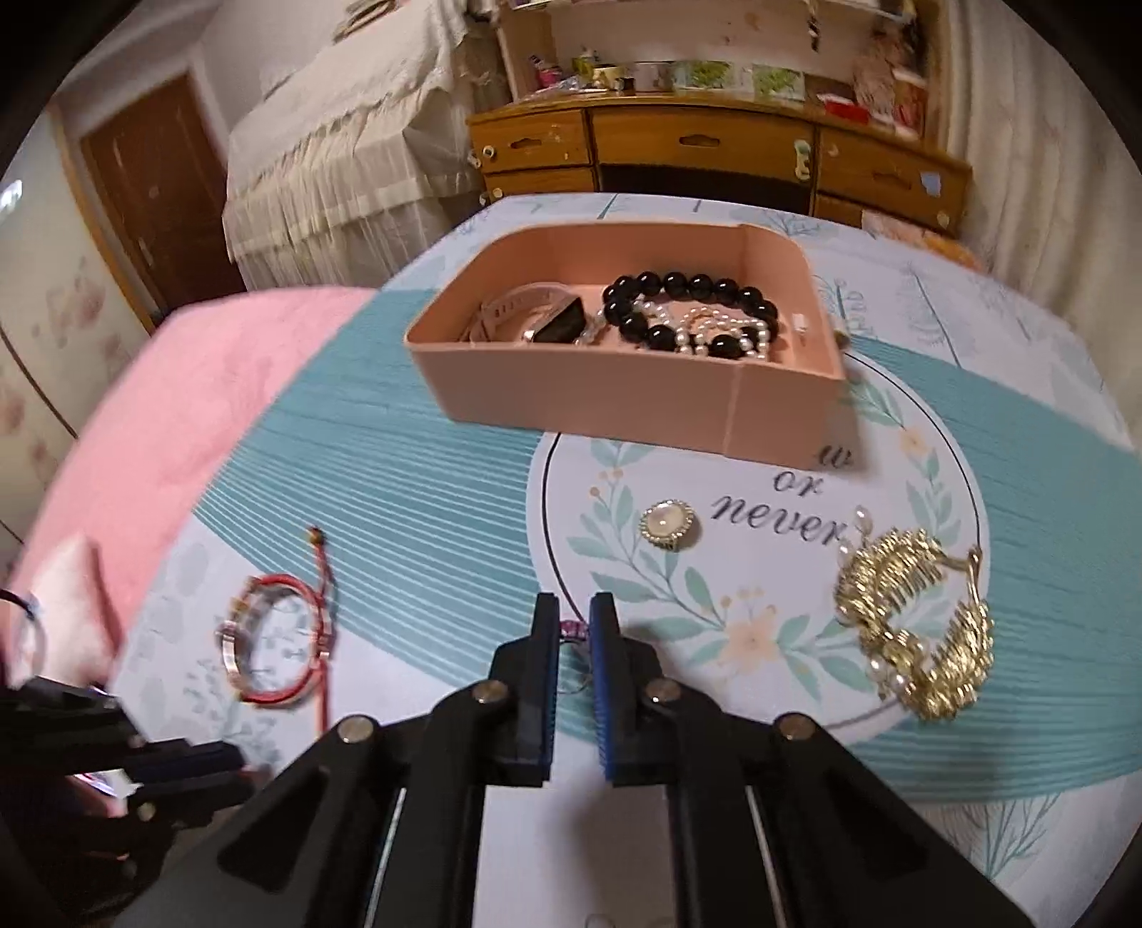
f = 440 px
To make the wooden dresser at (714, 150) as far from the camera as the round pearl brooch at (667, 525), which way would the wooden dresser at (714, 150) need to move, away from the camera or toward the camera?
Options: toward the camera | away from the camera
toward the camera
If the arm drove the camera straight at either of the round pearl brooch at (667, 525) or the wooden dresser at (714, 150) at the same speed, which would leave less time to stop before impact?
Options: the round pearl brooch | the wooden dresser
the round pearl brooch
